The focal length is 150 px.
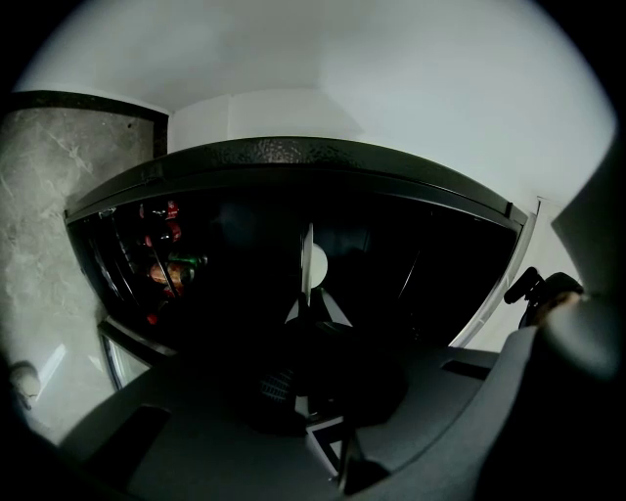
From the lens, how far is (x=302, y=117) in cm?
39.4

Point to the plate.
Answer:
(318, 263)

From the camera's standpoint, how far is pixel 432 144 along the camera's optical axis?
1.412 feet

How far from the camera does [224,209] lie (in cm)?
38.3

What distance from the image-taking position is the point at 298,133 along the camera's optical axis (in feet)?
1.37

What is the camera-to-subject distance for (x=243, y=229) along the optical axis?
412 millimetres

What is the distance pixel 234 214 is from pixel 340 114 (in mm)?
483

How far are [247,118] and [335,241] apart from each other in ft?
1.67

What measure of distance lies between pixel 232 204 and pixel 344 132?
438 millimetres

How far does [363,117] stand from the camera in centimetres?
39.6

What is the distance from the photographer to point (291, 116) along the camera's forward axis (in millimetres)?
390

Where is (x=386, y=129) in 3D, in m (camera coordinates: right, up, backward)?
(0.273, 0.443, -0.415)

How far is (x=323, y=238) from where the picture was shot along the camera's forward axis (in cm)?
42.0

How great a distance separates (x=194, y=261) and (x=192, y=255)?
0.02m

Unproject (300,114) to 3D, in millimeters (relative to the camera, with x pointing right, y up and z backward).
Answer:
(-38, 453, -388)
